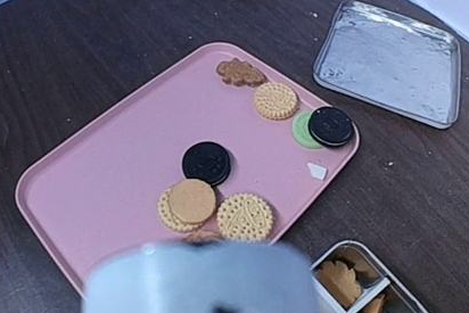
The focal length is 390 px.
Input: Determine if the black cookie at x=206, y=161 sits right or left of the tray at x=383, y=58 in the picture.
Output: left
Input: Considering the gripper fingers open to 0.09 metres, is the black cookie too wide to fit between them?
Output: no
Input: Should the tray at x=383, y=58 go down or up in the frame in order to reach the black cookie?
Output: down
